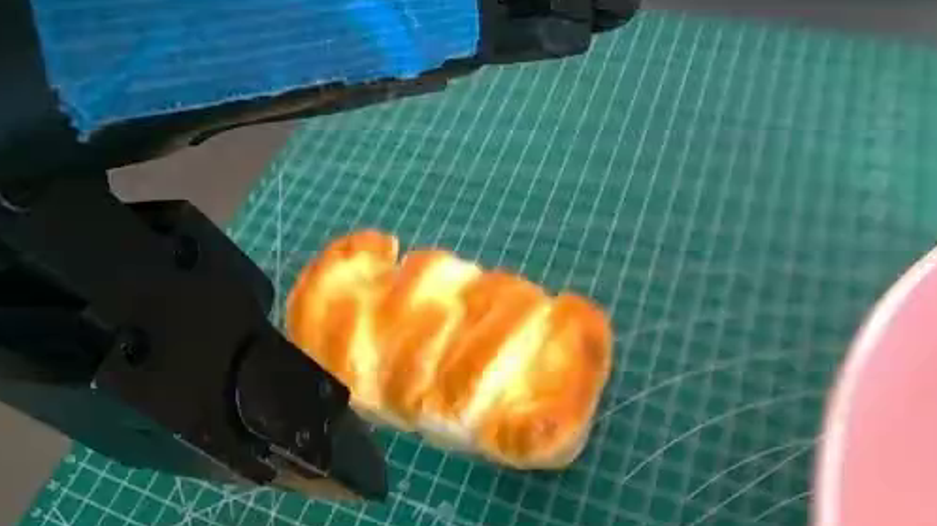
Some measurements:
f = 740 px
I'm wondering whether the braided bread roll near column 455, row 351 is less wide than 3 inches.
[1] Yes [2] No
[1]
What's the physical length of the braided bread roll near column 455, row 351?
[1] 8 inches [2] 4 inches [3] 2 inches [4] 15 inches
[2]
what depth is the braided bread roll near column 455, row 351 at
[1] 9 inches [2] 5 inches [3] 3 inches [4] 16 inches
[1]
